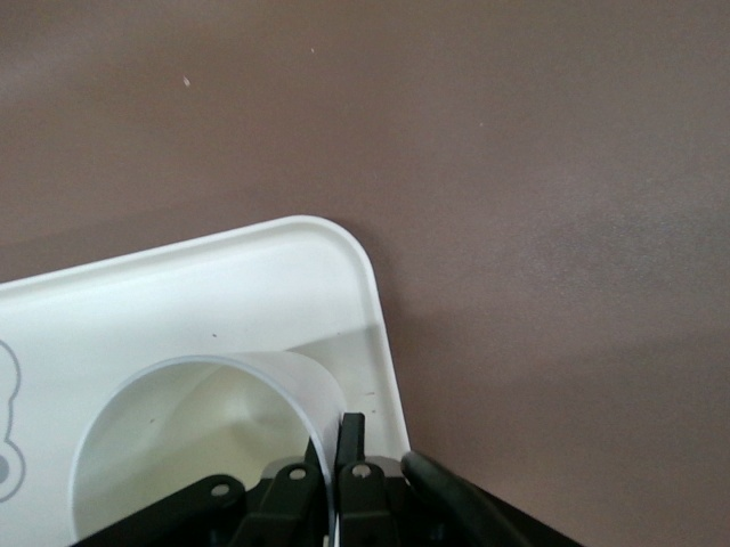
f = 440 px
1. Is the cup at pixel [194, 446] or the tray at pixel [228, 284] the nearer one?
It's the cup.
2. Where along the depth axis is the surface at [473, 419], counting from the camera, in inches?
Close to 7.8 inches.
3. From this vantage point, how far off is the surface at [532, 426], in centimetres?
Around 19.6 centimetres.
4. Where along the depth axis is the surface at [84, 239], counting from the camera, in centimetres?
It's roughly 22.0 centimetres from the lens.
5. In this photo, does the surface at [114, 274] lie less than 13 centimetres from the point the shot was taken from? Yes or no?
No
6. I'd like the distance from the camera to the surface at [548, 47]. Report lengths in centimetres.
That's 20.3 centimetres.
